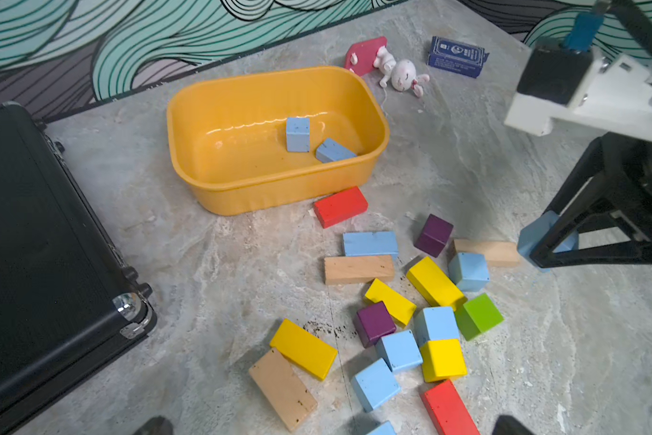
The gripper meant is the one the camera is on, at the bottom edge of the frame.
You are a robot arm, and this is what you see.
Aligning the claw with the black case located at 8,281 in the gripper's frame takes 26.1 cm to the left and 5.4 cm down.
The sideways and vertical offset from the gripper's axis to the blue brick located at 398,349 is 6.1 cm to the right and 12.2 cm down.
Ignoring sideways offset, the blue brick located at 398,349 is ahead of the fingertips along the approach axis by 15.6 cm.
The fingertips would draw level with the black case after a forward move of 15.6 cm.
